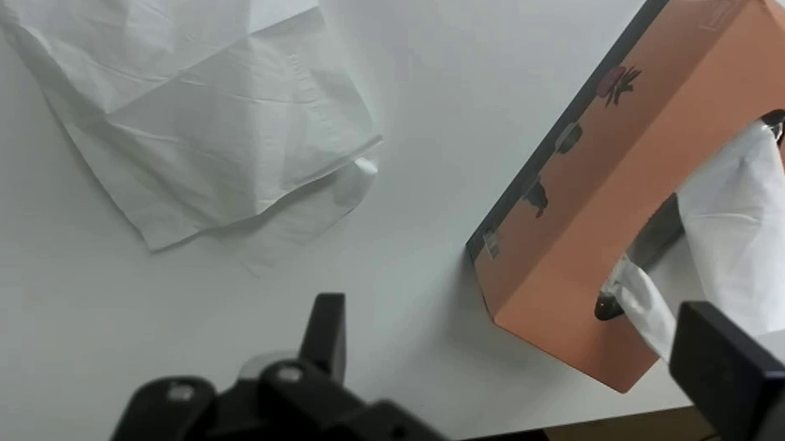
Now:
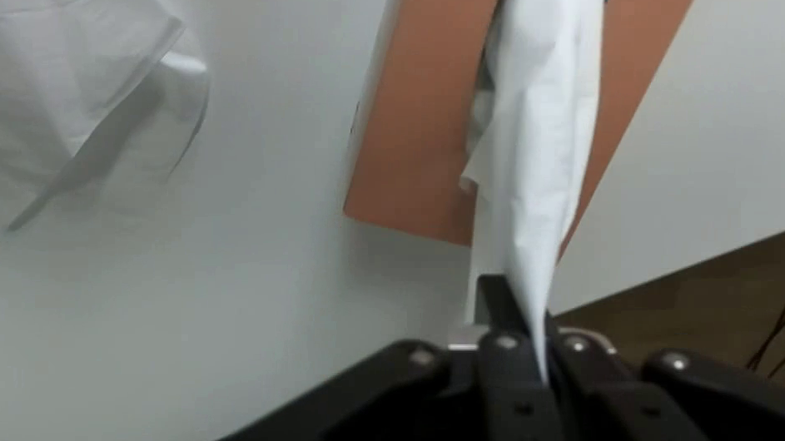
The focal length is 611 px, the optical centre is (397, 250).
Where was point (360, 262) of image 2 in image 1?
[432, 345]
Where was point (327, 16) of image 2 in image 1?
[481, 158]
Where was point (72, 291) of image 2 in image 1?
[183, 313]
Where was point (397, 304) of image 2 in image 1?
[448, 386]
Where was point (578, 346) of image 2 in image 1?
on the gripper
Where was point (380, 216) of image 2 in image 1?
[519, 329]
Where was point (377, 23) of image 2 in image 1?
[515, 173]
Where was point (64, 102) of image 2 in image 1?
[269, 172]
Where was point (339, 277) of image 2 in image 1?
[410, 353]
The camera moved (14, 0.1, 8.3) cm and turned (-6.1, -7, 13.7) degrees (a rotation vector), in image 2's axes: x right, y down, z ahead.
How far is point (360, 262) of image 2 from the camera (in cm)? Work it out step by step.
Same point in image 1: (432, 345)
Lens distortion: small
Corrected for the turn = (432, 345) rotated by (6.1, 7, -13.7) degrees = (520, 261)
Parallax in x = 520 - 360 = 160 px
Pixels from centre = 520 - 397 = 123 px
Depth = (focal length * move right - pixels from centre * move ahead) / parallax = (611 * 14 - 123 * 8.3) / 160 = (8554 - 1020.9) / 160 = 7533.1 / 160 = 47.1 cm
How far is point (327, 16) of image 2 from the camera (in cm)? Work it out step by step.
Same point in image 1: (481, 158)
Lens distortion: small
Corrected for the turn = (481, 158) rotated by (6.1, 7, -13.7) degrees = (527, 60)
Parallax in x = 527 - 327 = 200 px
Pixels from centre = 527 - 397 = 130 px
Depth = (focal length * move right - pixels from centre * move ahead) / parallax = (611 * 14 - 130 * 8.3) / 200 = (8554 - 1079) / 200 = 7475 / 200 = 37.4 cm
